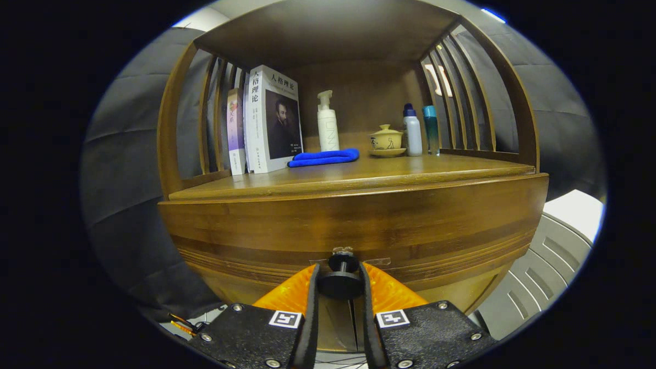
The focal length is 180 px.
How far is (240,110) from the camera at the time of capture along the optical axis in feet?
1.099

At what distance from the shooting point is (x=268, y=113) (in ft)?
1.018

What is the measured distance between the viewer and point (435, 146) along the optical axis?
36.0 cm

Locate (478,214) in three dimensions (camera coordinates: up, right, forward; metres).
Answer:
(-0.032, 0.145, 0.127)

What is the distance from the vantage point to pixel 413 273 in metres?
0.144

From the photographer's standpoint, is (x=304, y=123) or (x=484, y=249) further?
(x=304, y=123)

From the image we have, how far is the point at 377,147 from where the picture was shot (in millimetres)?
363

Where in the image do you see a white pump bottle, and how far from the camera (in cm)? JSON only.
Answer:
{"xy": [327, 124], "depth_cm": 37.5}

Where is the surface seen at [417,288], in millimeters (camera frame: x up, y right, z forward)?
(-128, 95, 145)

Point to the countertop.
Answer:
(367,176)

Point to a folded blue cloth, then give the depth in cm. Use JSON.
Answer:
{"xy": [324, 158], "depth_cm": 34.1}

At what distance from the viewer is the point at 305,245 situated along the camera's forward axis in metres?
0.156

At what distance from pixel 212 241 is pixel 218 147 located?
0.238 metres

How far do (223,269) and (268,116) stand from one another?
30.4 cm

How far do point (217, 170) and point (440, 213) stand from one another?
387 millimetres

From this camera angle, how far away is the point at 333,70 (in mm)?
434

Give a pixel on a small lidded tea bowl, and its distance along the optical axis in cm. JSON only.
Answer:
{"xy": [387, 140], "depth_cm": 34.5}

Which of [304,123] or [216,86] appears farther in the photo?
[304,123]

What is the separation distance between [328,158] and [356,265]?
9.44 inches

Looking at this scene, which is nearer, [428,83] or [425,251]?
[425,251]

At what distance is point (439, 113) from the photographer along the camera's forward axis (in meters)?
0.376

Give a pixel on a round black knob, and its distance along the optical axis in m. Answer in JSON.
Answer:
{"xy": [340, 283], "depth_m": 0.114}
